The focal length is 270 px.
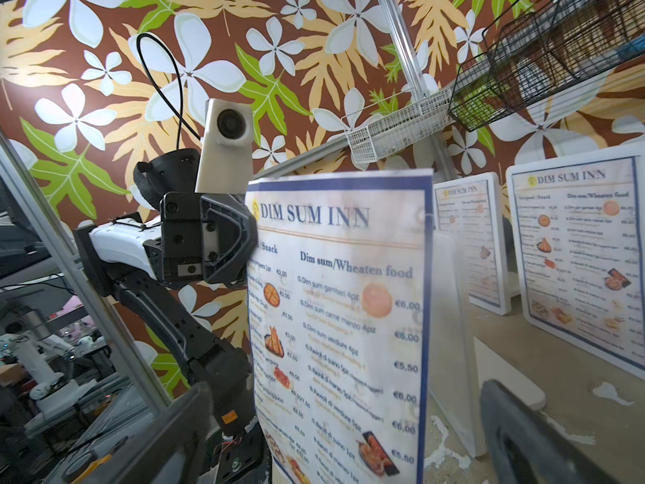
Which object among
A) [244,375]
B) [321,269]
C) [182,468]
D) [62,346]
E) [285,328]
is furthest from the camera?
[62,346]

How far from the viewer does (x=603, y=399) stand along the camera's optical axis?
0.833 ft

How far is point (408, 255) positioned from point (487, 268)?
42.6cm

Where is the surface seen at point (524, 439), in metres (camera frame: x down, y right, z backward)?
(0.049, 0.054, -0.068)

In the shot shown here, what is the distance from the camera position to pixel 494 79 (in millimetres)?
583

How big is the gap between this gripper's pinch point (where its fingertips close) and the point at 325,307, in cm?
4.2

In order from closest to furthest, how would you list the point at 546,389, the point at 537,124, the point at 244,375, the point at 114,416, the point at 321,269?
the point at 321,269 → the point at 546,389 → the point at 244,375 → the point at 537,124 → the point at 114,416

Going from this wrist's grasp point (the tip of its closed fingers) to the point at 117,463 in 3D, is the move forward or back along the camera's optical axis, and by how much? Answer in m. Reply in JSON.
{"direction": "back", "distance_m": 0.029}

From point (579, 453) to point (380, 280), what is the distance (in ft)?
0.223

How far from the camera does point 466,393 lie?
259mm

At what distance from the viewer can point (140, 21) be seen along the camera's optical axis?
693 millimetres

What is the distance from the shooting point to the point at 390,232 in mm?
99

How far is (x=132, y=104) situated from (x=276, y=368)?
784 millimetres

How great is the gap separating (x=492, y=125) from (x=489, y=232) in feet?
1.300

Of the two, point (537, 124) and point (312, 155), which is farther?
point (312, 155)

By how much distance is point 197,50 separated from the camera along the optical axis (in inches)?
28.36

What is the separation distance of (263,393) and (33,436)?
140.7 cm

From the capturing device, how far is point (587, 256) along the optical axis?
278 millimetres

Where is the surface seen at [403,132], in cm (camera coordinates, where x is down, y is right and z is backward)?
(-26.3, 21.0, -68.0)

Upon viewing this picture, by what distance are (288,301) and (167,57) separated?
0.806 metres

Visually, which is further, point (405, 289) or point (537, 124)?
point (537, 124)

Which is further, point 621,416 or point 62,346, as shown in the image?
point 62,346

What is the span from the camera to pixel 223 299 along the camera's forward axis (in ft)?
2.569

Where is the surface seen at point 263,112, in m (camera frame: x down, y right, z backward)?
(-0.332, -0.158, -0.762)

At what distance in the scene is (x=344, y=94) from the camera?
803 mm

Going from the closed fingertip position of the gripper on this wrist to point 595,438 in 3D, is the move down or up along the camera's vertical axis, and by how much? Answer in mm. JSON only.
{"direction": "down", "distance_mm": 120}

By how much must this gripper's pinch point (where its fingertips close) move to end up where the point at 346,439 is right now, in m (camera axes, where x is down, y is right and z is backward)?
(0.040, 0.004, -0.038)
